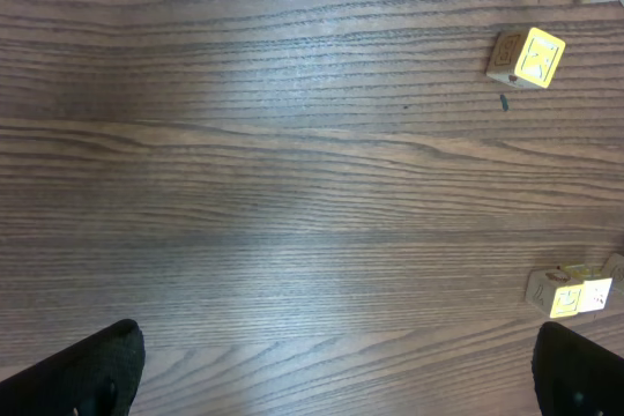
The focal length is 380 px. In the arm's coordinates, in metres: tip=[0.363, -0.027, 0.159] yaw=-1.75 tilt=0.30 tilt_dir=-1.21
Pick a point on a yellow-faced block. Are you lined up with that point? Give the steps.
Yellow-faced block: at (528, 51)
Where the gripper would land: (268, 186)
Offset right in the picture ≈ 0.162 m
Offset up in the picture ≈ 0.086 m
Picture right, in the arm's axes = (cos(yaw), sin(yaw)) = (cos(-1.75), sin(-1.75)) = (-0.178, -0.984)
Picture up, in the arm's axes = (-sin(yaw), cos(yaw)) = (0.984, -0.178)
Move = offset right × picture right + offset up × picture up = 0.162 × (-0.178, -0.984) + 0.086 × (0.984, -0.178) = (0.056, -0.175) m
Target = tip + move = (0.363, -0.027) + (0.056, -0.175) = (0.419, -0.202) m
Distance to move = √(0.056² + (-0.175)²) = 0.184 m
Lined up (within 0.02 m)? 0.184 ≥ 0.02, so no
